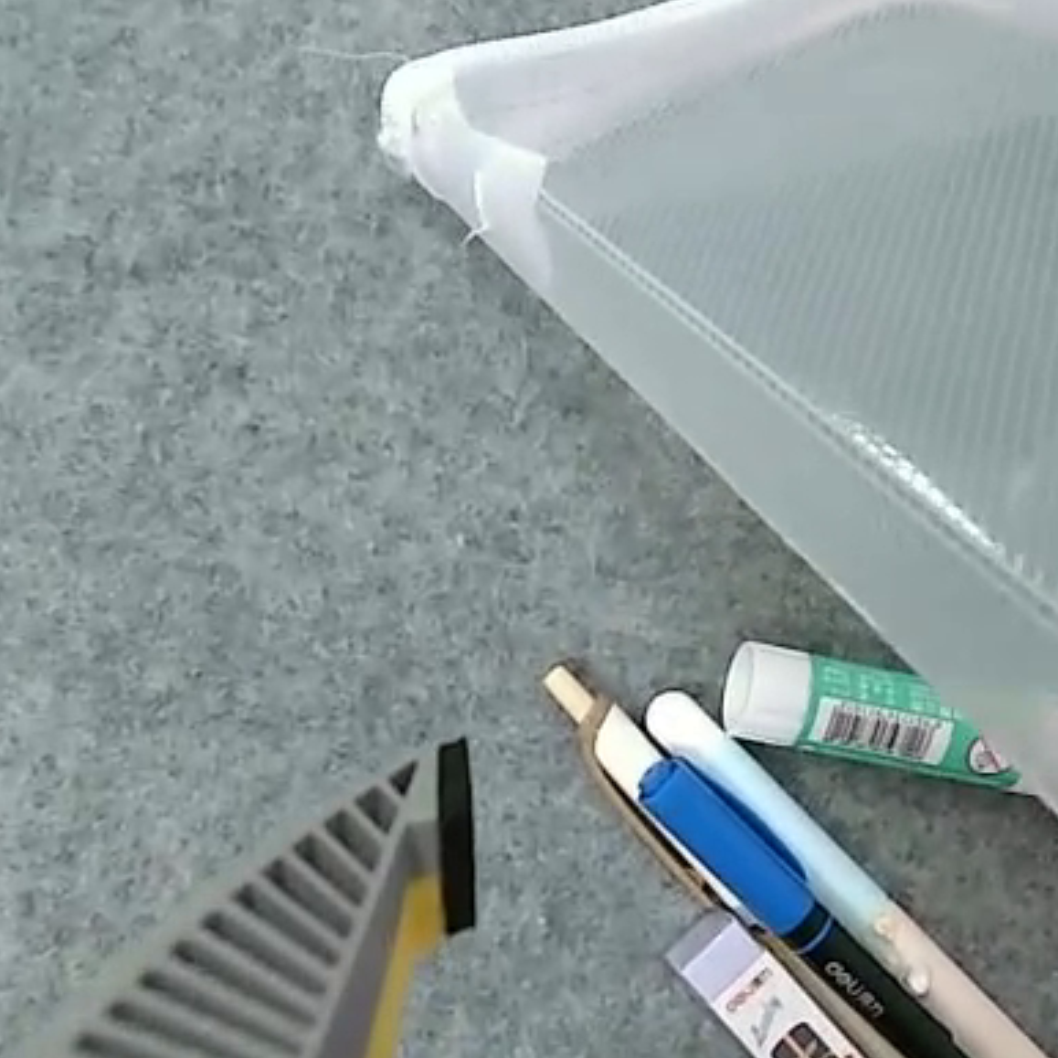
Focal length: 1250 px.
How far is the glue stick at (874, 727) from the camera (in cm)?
24.5
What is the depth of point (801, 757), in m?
0.261
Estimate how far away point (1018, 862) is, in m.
0.266
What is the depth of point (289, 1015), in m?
0.088
